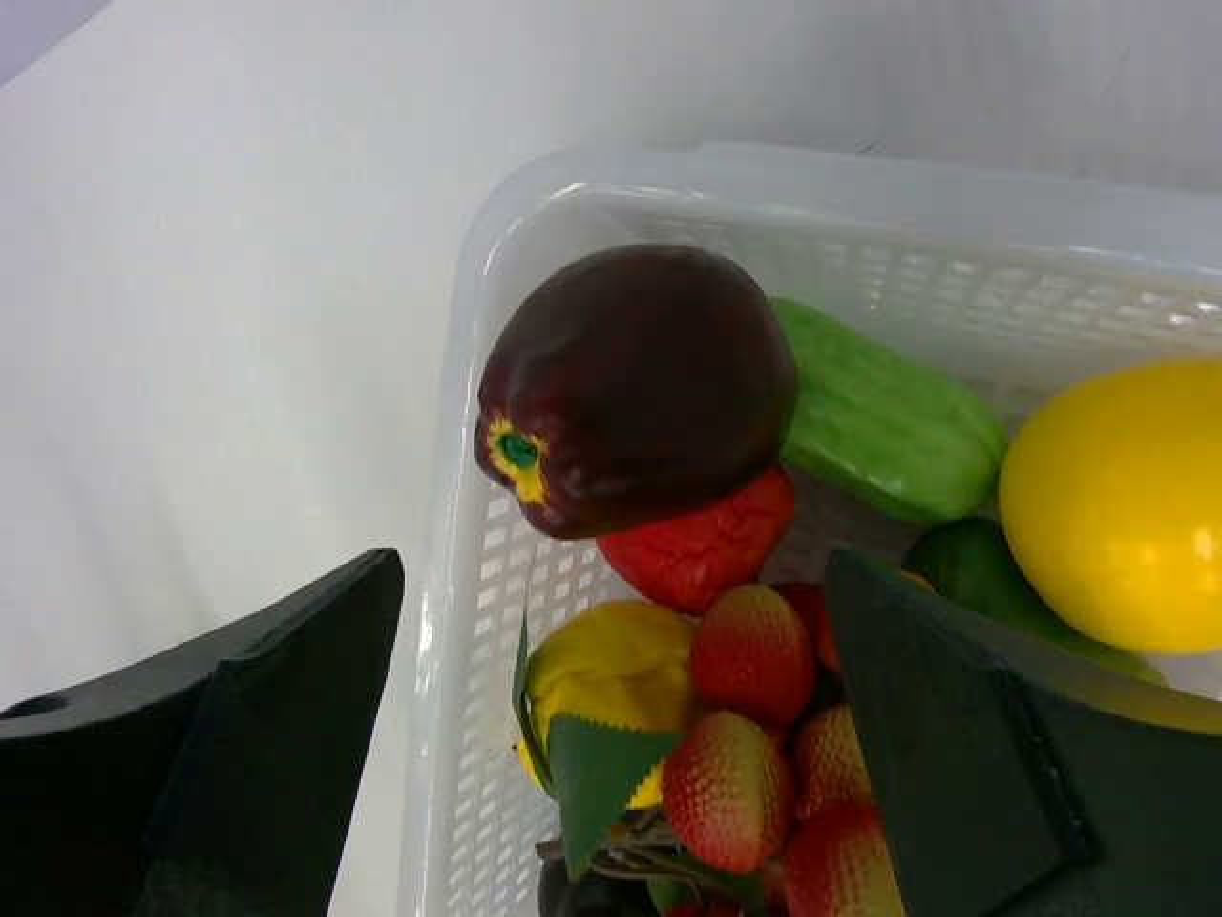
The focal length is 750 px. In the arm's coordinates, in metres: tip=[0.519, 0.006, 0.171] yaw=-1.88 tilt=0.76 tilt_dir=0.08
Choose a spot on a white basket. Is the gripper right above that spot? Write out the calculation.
White basket: at (1028, 285)
Where the gripper would land: (663, 519)
Gap right in the image ≈ 0.082 m
Gap up in the image ≈ 0.057 m
Image right, in the arm's axes = (cos(yaw), sin(yaw)) = (cos(-1.88), sin(-1.88)) = (-0.304, -0.953)
Image up, in the arm's axes = (-sin(yaw), cos(yaw)) = (0.953, -0.304)
Move = gap right × image right + gap up × image up = 0.082 × (-0.304, -0.953) + 0.057 × (0.953, -0.304) = (0.029, -0.095) m
Target = tip + move = (0.519, 0.006) + (0.029, -0.095) = (0.548, -0.089) m
Length of the move = √(0.029² + (-0.095)²) = 0.099 m
Lined up (within 0.02 m)? 0.099 ≥ 0.02, so no
